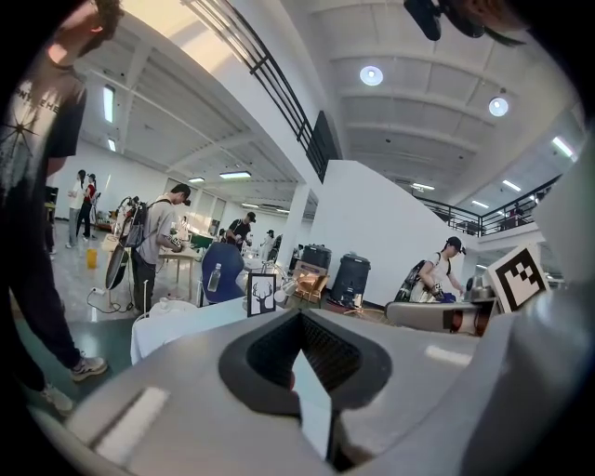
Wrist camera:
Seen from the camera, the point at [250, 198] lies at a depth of 5135 mm.
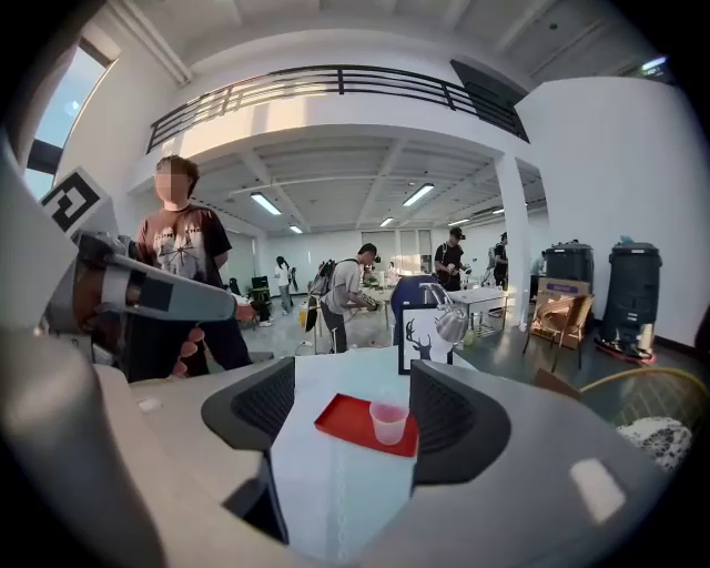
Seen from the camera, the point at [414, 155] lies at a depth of 2155 mm.
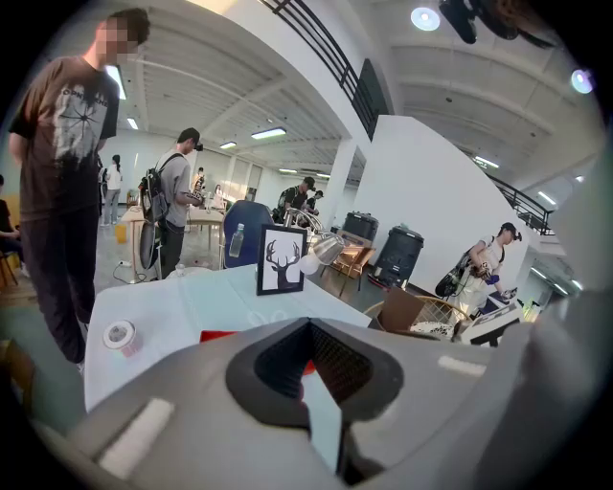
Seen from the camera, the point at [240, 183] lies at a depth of 4387 mm.
